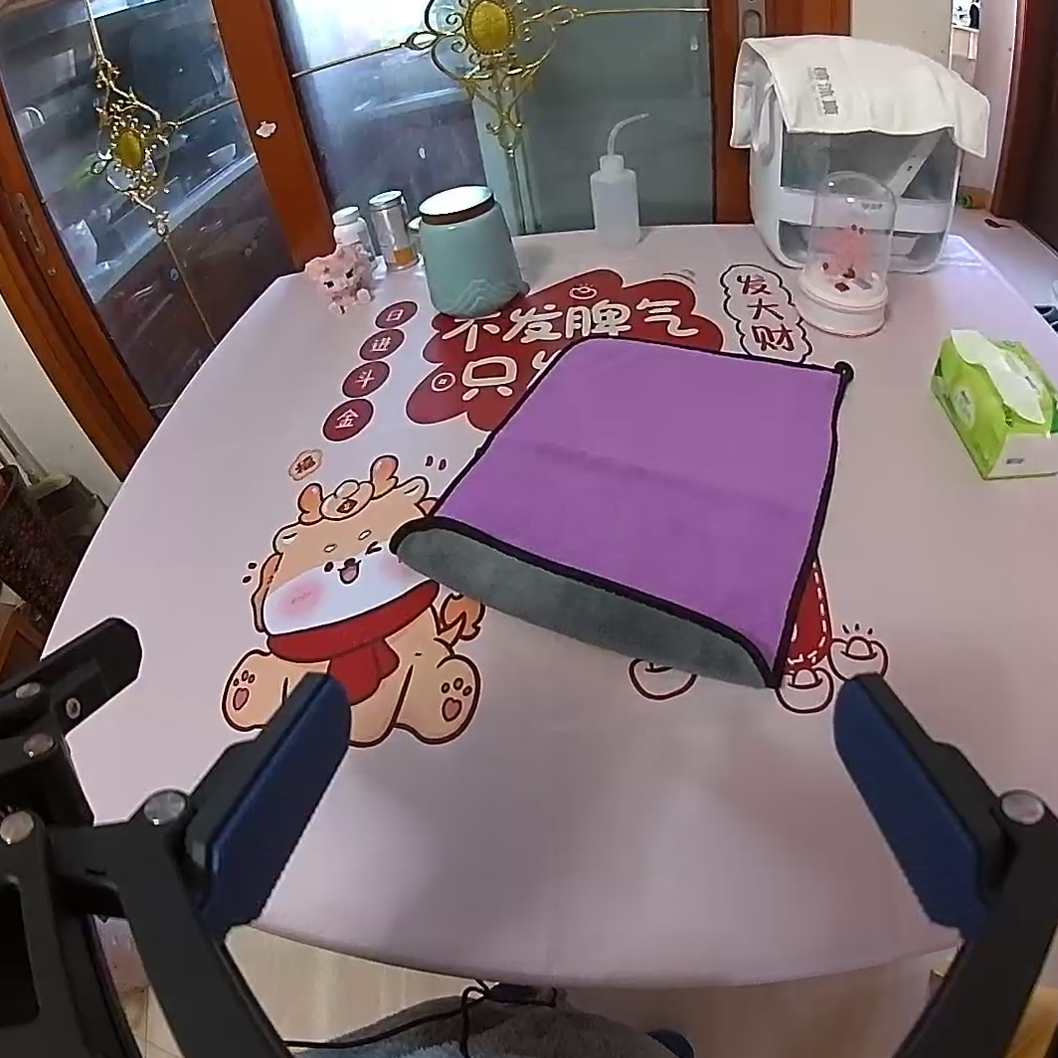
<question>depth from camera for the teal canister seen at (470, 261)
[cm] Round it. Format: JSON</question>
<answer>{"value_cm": 64}</answer>
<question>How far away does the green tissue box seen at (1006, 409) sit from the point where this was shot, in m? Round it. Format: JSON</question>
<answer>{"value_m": 0.43}</answer>
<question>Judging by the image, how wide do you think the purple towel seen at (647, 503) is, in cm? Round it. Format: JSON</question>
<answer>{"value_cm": 30}</answer>
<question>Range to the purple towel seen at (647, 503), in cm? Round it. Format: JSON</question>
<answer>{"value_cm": 48}</answer>
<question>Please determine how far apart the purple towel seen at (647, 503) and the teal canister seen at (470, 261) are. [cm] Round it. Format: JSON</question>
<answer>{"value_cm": 37}</answer>
